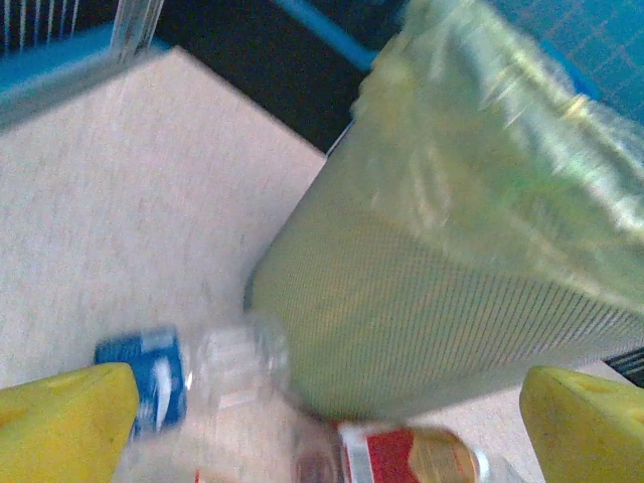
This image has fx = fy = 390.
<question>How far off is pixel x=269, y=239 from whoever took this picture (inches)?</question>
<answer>17.1 in</answer>
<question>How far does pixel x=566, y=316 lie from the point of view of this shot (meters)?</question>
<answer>0.182 m</answer>
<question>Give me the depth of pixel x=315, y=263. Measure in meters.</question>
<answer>0.270 m</answer>
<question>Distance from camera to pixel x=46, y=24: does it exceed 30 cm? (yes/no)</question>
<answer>Yes</answer>
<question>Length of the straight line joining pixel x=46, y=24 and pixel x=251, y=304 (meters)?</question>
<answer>0.370 m</answer>
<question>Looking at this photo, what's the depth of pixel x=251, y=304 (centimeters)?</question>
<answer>35.3 cm</answer>
